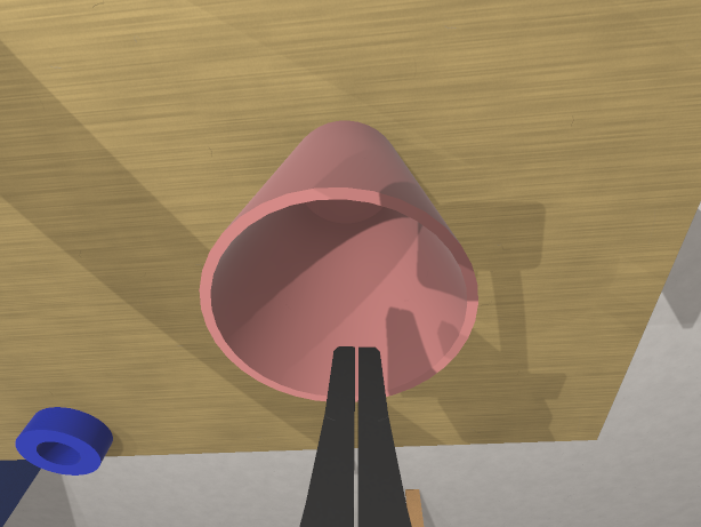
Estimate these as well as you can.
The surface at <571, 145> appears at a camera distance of 188 mm.
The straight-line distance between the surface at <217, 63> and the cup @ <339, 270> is 103 mm.
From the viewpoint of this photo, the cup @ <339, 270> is 180 mm away.
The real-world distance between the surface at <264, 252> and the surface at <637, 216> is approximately 191 mm.
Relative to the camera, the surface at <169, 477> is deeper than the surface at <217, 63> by 1754 mm.
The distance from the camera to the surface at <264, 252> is 152 mm.
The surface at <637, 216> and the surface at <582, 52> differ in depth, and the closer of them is the surface at <582, 52>.
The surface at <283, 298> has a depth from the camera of 154 mm.
